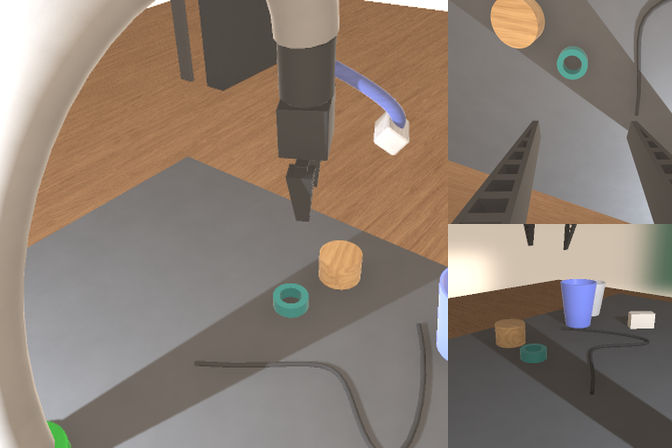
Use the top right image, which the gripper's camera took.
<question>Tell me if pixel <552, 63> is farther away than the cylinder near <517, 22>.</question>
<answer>Yes</answer>
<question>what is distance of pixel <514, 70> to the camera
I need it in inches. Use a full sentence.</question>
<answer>The distance between the lens and pixel <514, 70> is 12.6 in.</answer>
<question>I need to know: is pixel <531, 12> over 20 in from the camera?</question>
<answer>No</answer>
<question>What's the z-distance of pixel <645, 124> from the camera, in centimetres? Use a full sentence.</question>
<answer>The camera is separated from pixel <645, 124> by 34.9 cm.</answer>
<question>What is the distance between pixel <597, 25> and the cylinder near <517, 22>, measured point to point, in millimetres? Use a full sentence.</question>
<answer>The straight-line distance between pixel <597, 25> and the cylinder near <517, 22> is 117 mm.</answer>
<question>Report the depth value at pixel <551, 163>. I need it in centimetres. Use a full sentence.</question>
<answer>Relative to the camera, pixel <551, 163> sits at a depth of 47.2 cm.</answer>
